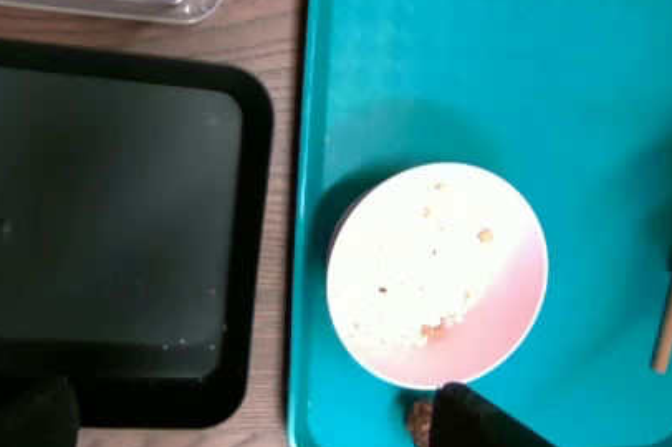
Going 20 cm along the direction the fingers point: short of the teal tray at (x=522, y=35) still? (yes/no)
yes
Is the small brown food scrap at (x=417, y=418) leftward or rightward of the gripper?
right
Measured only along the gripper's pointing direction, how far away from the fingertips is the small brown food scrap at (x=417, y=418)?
16.4 cm
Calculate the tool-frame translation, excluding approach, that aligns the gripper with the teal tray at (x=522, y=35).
15.6 cm to the right, 2.8 cm up
